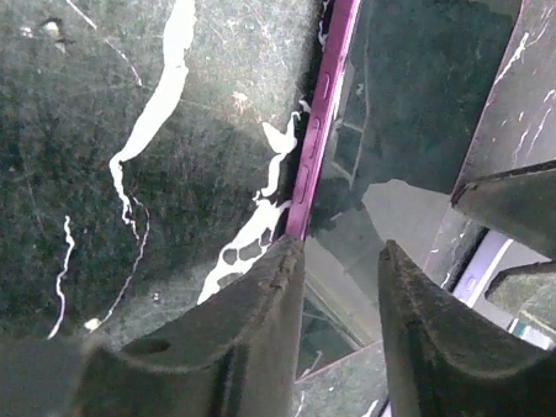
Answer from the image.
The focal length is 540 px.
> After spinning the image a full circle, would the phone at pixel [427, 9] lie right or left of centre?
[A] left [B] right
[B] right
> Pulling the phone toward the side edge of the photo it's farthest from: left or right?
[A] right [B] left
[B] left
